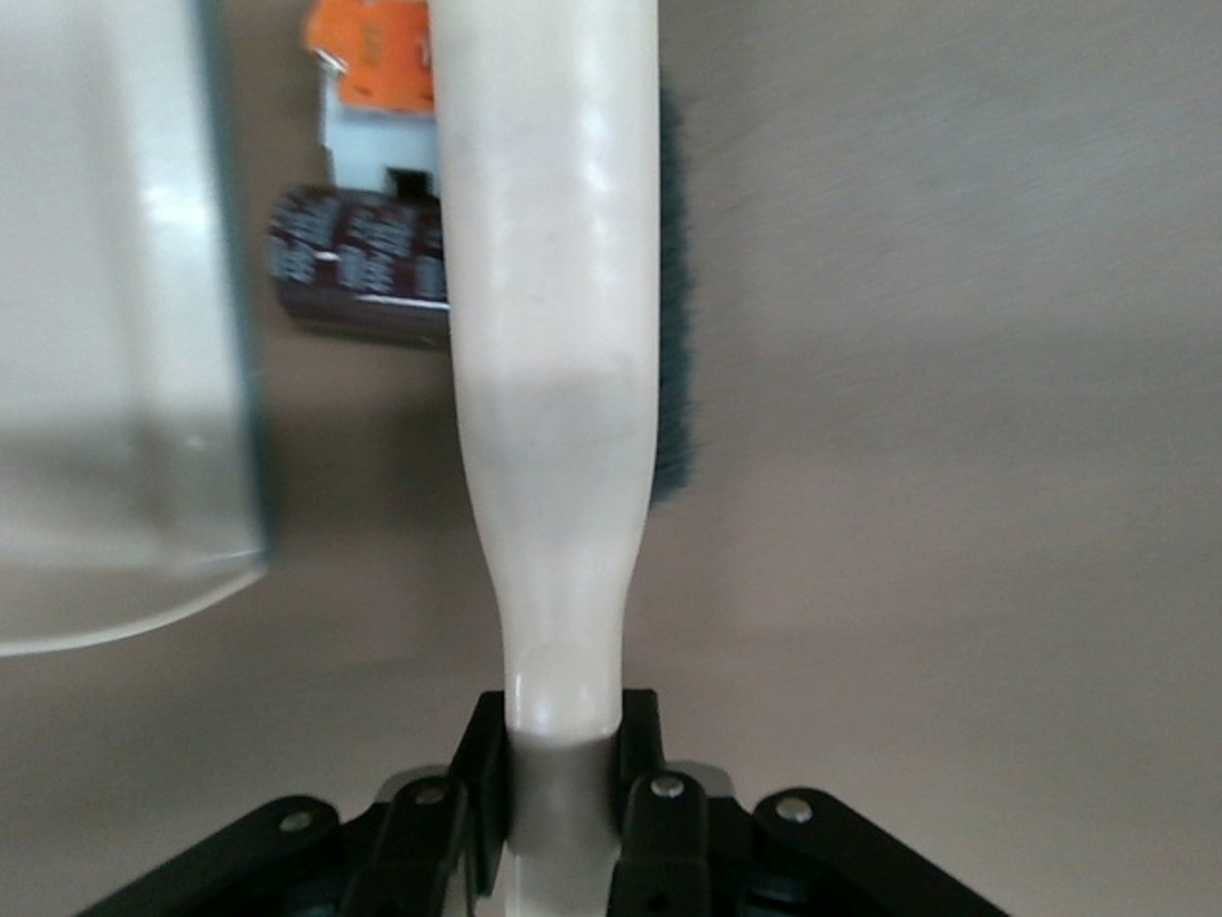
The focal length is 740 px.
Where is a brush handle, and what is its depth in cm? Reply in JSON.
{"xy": [545, 81], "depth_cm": 11.6}
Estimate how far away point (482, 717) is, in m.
0.145
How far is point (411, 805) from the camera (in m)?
0.114
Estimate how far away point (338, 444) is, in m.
0.190
